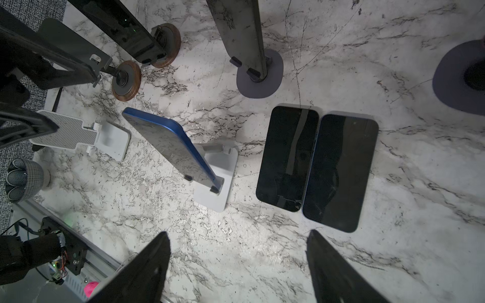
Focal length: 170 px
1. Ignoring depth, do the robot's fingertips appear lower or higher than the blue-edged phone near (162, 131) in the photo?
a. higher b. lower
b.
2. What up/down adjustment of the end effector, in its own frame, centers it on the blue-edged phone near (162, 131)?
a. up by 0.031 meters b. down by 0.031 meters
a.
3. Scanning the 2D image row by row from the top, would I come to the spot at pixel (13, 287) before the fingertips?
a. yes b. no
b.
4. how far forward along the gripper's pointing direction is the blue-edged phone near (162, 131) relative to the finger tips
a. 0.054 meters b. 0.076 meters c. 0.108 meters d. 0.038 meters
b.
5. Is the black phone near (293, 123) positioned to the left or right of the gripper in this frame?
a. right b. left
a.
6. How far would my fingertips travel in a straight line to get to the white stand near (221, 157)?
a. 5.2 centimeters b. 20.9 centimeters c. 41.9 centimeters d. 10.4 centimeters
b.
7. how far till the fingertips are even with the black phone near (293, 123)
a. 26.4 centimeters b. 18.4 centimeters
b.
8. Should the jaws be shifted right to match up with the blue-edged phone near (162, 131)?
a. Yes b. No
b.
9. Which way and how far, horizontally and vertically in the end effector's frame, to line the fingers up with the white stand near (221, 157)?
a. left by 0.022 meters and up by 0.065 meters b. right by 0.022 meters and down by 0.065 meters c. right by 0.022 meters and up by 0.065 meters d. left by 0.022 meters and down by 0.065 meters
d.
